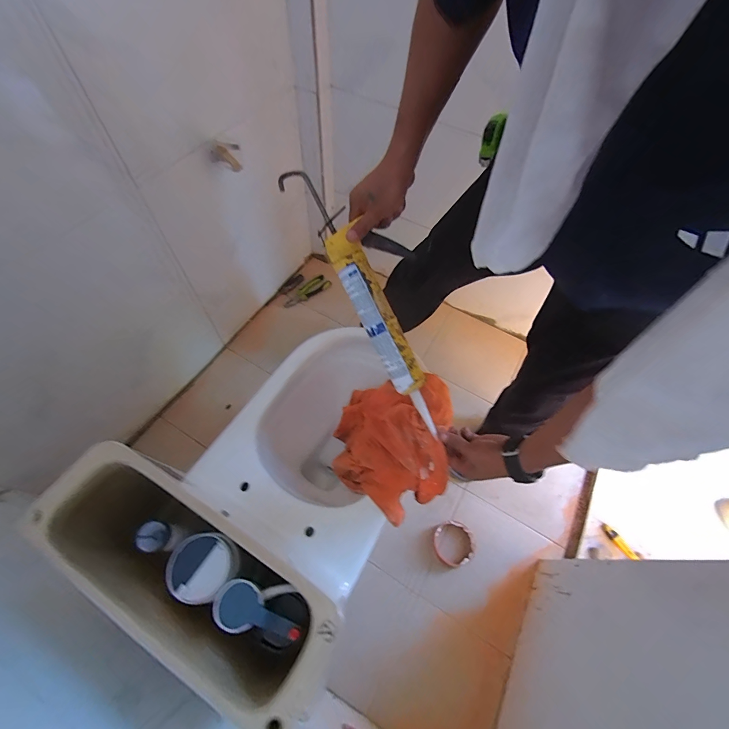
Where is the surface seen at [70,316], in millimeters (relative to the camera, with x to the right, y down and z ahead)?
(-648, -105, 762)

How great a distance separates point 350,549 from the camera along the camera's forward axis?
58.0cm

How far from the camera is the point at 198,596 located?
387 millimetres

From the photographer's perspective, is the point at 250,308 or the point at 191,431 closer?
the point at 191,431

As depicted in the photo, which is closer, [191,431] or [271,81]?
[271,81]

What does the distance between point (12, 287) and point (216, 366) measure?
0.58 m

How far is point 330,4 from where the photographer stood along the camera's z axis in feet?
2.58

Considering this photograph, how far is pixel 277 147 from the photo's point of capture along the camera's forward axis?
100.7 cm

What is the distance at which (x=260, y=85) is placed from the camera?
0.87 meters

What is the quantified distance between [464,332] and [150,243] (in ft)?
3.44

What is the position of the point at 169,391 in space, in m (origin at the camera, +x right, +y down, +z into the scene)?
(-0.625, 0.088, 1.107)

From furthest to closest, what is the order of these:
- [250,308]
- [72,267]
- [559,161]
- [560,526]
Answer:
1. [250,308]
2. [560,526]
3. [72,267]
4. [559,161]

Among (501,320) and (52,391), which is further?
(501,320)

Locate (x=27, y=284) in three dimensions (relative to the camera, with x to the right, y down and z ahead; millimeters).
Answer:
(-654, -155, 671)

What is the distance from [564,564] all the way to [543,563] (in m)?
0.09

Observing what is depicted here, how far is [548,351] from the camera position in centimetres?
56.1

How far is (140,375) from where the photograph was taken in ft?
3.24

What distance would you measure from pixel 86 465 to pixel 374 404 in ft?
1.47

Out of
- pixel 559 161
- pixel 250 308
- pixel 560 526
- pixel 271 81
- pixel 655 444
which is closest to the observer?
pixel 559 161

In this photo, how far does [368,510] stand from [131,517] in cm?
37.0

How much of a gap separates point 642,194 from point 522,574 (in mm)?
966

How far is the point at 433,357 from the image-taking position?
4.277ft

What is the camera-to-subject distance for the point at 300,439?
812 millimetres
